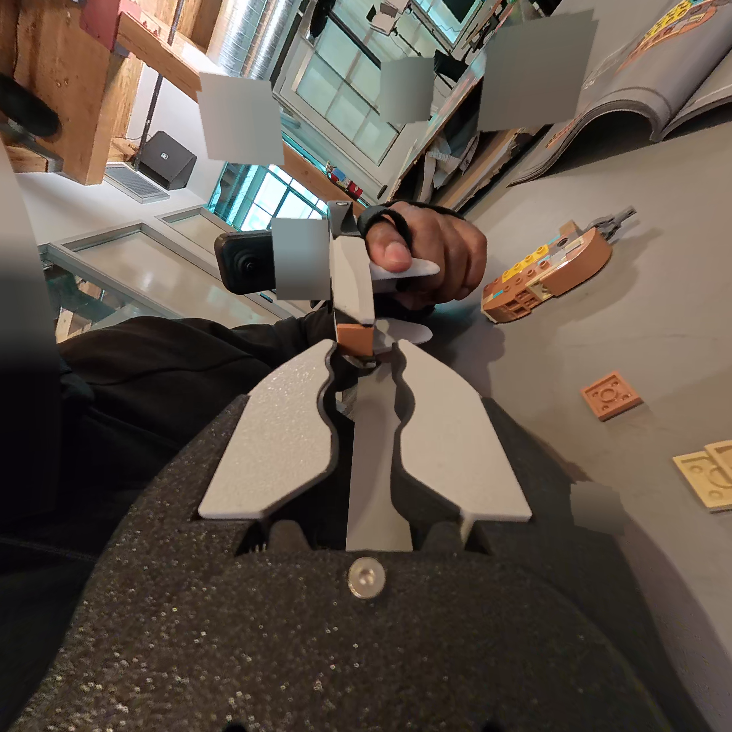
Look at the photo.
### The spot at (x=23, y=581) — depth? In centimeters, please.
approx. 16.0cm

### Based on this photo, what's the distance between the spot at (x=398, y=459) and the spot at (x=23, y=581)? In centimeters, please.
approx. 22.3cm

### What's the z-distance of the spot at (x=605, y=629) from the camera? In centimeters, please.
approx. 4.8cm

